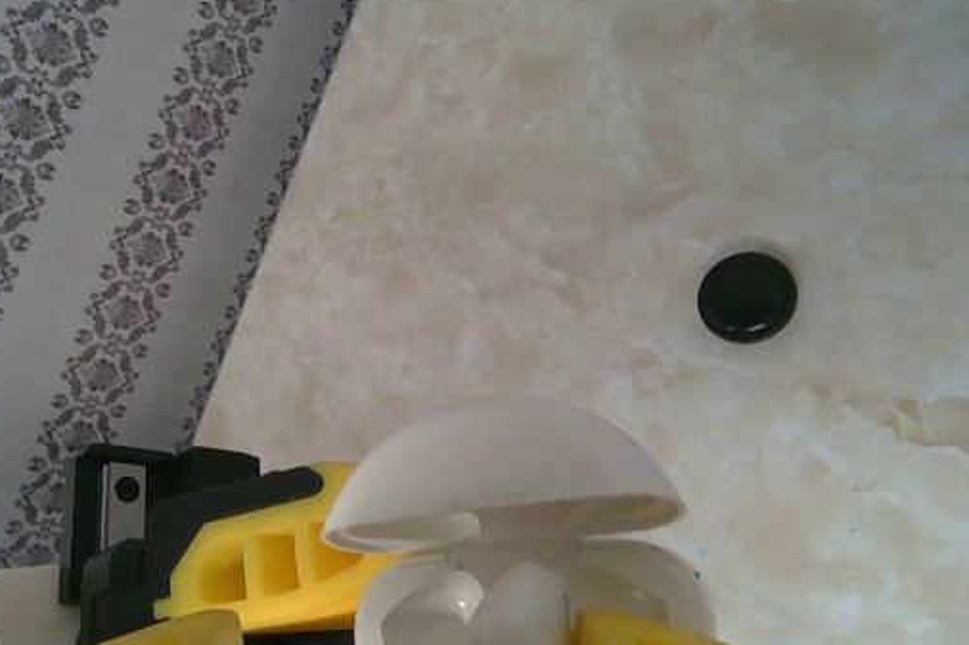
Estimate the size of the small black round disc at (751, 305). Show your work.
True span: about 4.8 cm
Edges: (727, 257), (768, 338)
Span in pixels = sqrt((768 - 727)^2 + (338 - 257)^2) = 91 px
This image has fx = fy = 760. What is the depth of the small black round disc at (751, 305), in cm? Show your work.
Depth = focal length * true span / span in pixels = 760 * 4.8 / 91 = 40.1 cm
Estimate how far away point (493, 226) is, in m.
0.53
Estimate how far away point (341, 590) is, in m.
0.12
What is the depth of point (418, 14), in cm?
61.7
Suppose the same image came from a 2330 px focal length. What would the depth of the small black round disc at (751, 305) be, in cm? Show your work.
Depth = focal length * true span / span in pixels = 2330 * 4.8 / 91 = 122.9 cm
